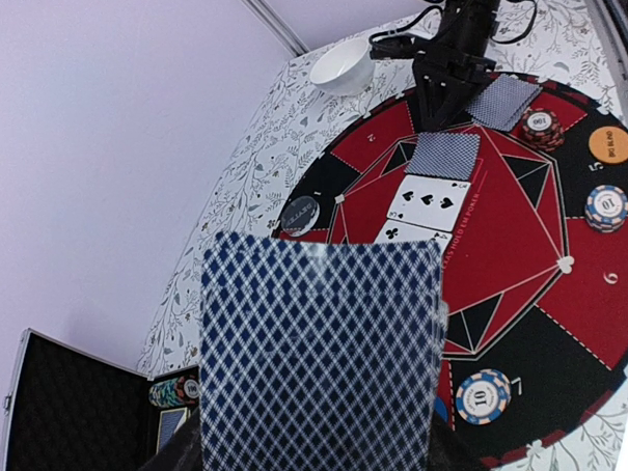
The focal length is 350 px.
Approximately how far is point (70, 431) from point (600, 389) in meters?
0.554

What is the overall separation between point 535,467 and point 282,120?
2.205 ft

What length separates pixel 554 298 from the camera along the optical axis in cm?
24.4

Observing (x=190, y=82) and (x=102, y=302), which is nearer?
(x=102, y=302)

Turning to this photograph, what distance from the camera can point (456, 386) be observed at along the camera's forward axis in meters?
0.262

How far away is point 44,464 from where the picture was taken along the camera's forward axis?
26.9 cm

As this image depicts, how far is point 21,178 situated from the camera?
0.434 metres

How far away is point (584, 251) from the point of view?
0.243m

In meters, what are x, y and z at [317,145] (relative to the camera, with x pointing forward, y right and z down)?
(0.561, 0.005, -0.145)

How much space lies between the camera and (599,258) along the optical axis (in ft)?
0.759

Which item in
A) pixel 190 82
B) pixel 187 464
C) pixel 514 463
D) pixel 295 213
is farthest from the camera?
pixel 190 82

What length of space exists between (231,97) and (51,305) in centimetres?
56.6

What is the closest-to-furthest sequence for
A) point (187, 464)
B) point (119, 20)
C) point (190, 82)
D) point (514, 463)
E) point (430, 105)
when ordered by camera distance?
point (187, 464) < point (514, 463) < point (430, 105) < point (119, 20) < point (190, 82)

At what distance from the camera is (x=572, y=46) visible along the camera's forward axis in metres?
0.337

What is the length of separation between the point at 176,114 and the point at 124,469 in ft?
2.066

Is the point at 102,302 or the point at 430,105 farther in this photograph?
the point at 102,302

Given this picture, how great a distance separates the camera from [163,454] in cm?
6.1

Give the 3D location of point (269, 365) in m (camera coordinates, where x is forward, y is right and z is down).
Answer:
(0.072, -0.010, 0.028)

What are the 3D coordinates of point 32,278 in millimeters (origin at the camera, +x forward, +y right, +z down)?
(451, -461, 71)

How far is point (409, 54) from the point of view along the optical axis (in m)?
0.363

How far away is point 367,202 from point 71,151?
19.53 inches

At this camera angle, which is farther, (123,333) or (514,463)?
(123,333)

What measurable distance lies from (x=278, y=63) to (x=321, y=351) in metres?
0.900
